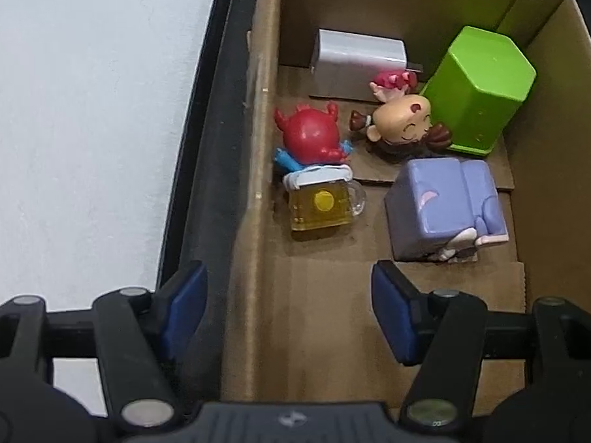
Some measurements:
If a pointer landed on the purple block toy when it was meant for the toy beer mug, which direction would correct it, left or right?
Left.
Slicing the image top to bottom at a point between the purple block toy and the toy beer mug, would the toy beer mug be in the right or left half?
Left.
